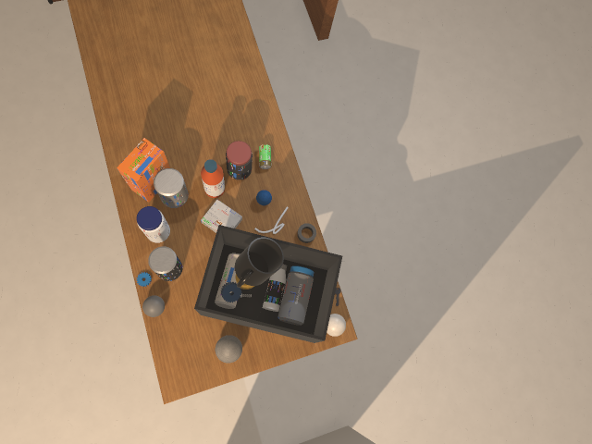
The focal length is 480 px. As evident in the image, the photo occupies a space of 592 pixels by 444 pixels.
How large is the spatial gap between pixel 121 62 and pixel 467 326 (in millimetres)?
1616

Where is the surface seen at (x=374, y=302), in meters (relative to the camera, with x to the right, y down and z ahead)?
(0.320, 0.327, 1.958)

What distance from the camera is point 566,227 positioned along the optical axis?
2.141m

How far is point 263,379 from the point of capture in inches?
72.11

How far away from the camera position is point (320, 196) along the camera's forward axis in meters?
2.059

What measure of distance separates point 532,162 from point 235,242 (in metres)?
1.624

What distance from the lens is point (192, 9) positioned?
146.8 centimetres

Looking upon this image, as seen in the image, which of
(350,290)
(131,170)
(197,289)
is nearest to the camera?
(131,170)

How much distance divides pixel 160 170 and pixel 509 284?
60.98 inches

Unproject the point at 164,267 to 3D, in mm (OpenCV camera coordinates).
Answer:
(-310, 108, 1125)

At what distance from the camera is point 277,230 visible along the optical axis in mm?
1300

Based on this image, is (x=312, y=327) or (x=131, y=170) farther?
(x=312, y=327)

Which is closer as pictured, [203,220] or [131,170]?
[131,170]

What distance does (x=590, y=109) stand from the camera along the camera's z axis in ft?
7.634

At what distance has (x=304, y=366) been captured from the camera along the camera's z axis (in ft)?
6.104

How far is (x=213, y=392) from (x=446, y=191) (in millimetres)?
1291

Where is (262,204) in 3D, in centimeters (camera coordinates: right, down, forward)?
(-9.1, -4.6, 129.6)

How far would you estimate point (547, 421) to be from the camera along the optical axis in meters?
1.900

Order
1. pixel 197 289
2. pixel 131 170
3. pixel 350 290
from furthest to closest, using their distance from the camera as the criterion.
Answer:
1. pixel 350 290
2. pixel 197 289
3. pixel 131 170

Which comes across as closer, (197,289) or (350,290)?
(197,289)

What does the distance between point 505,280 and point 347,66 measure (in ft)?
3.934

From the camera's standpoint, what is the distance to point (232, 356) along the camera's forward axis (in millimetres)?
1147

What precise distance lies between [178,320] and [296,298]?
0.305 m
